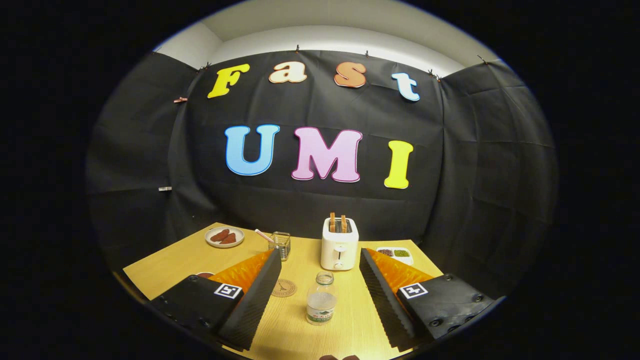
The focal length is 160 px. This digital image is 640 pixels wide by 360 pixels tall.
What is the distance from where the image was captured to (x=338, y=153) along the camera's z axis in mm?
800

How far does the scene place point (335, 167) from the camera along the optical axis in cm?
81.0

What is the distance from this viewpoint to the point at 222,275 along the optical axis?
0.263 feet

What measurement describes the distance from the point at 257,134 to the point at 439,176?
43.44 inches

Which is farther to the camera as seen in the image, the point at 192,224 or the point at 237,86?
the point at 192,224

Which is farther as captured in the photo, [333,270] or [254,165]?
[254,165]

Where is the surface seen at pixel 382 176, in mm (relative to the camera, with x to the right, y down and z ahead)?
(310, -60, 825)

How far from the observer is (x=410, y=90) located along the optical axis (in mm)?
759

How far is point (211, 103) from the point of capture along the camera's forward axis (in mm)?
751

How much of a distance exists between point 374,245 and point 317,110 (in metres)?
0.83

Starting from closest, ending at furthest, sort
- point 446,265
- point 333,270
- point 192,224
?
point 333,270 < point 446,265 < point 192,224

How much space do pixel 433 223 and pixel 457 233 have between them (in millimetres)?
193

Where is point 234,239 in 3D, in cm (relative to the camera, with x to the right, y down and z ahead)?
(-41.3, 28.3, 64.8)

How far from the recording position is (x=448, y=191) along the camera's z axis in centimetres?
78.7

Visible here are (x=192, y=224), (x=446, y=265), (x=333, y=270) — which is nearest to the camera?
(x=333, y=270)

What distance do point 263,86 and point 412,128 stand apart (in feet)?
3.01

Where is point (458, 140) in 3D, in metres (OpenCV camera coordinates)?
(0.838, -0.330, 0.717)

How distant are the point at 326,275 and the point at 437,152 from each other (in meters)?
1.00

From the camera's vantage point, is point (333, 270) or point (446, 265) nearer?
point (333, 270)

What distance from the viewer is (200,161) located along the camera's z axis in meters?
0.80

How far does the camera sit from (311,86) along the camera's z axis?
75.0 centimetres

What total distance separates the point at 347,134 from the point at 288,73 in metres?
0.57

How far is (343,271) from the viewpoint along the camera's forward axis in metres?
0.52
